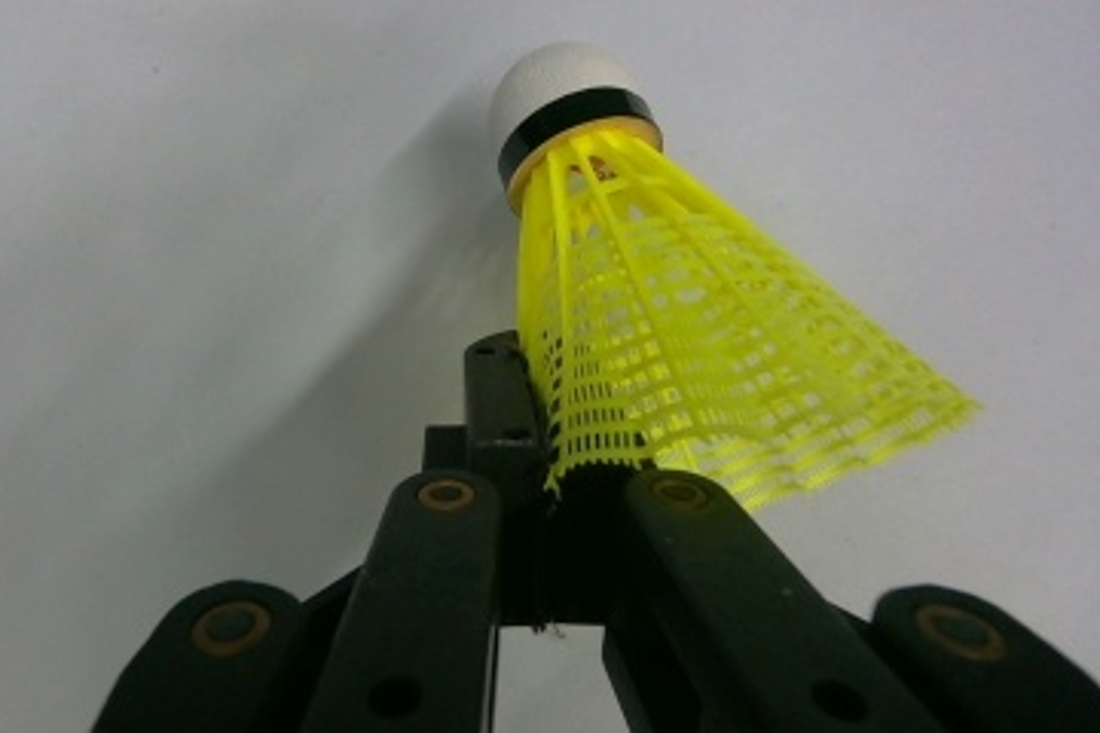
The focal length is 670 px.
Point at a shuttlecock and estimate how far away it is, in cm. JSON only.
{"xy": [716, 374], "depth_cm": 8.6}
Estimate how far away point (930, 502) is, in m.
0.142
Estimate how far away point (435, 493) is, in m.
0.077
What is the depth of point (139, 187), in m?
0.131
